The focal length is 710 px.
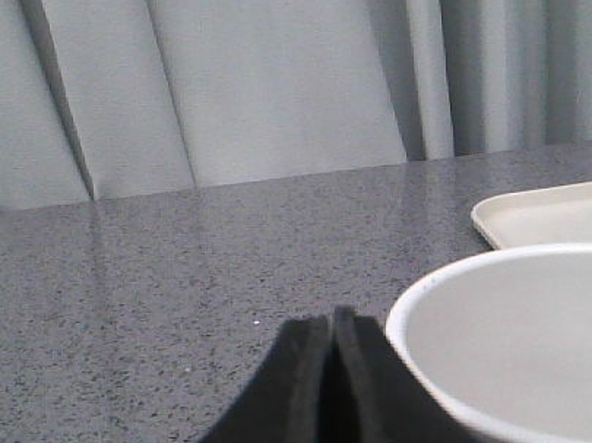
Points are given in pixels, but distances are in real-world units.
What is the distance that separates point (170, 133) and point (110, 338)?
0.269m

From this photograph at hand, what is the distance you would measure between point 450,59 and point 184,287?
32.7 centimetres

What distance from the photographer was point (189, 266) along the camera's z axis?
45.2 centimetres

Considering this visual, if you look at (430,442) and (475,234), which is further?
(475,234)

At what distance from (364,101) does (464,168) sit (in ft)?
0.332

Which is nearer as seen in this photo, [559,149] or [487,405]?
[487,405]

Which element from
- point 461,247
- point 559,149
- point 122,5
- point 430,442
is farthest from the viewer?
point 559,149

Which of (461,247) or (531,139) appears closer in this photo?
(461,247)

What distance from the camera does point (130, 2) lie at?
1.849ft

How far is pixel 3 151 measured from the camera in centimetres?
60.1

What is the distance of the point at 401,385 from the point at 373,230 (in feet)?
1.256

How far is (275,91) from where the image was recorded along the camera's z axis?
0.598m

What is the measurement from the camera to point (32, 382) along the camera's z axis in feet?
1.117

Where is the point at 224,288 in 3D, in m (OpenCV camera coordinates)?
(-0.041, 0.038, 0.413)

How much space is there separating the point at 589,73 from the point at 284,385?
597 mm

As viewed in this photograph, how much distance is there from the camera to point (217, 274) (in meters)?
0.436

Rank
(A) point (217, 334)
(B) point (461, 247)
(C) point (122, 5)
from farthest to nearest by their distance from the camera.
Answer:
1. (C) point (122, 5)
2. (B) point (461, 247)
3. (A) point (217, 334)

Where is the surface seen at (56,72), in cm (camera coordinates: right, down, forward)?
(-19.6, -12.2, 59.5)

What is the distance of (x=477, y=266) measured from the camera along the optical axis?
195 mm

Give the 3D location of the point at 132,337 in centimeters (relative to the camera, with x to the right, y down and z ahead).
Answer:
(-8.3, 5.8, 37.1)

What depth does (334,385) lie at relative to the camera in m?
0.105

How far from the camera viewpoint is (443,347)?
18.8 centimetres

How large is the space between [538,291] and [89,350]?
240 mm
